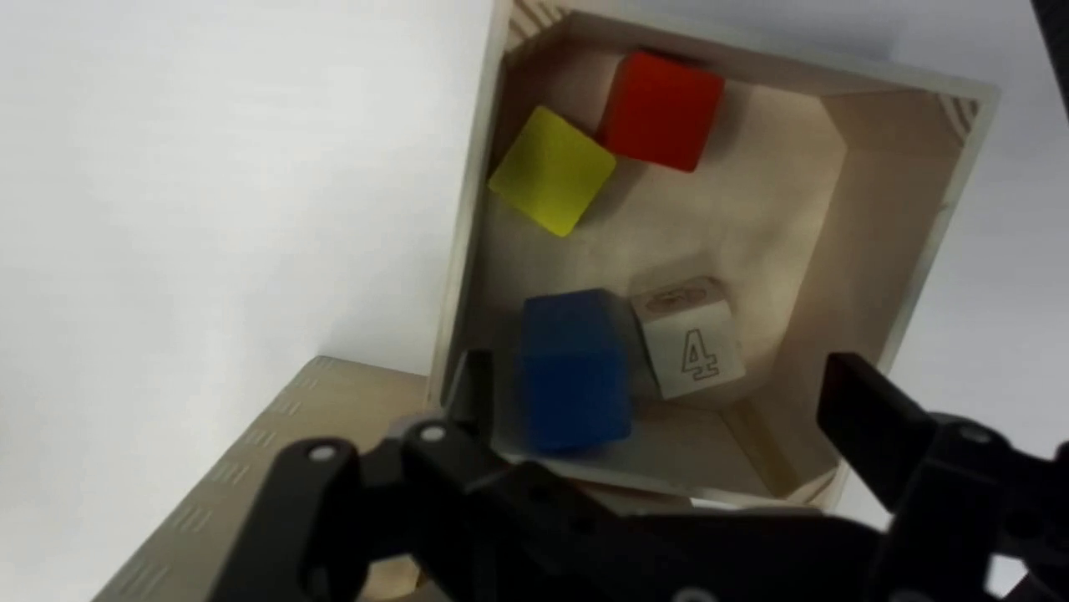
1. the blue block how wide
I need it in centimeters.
roughly 3.5 cm
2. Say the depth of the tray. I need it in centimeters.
roughly 19.6 cm
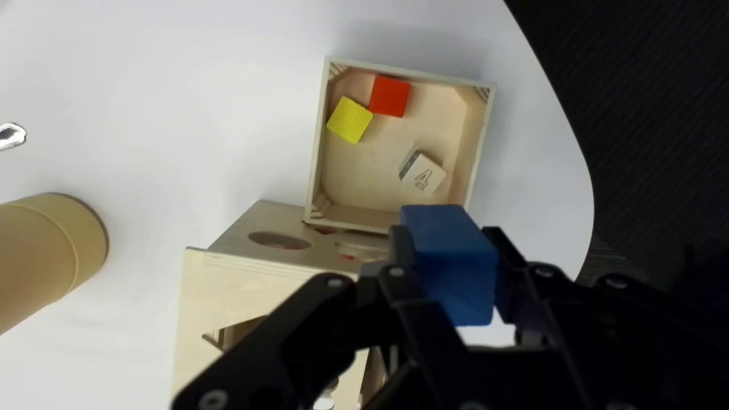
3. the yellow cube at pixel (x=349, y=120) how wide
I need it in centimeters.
roughly 3.0 cm
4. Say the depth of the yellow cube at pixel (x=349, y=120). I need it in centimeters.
roughly 35.0 cm
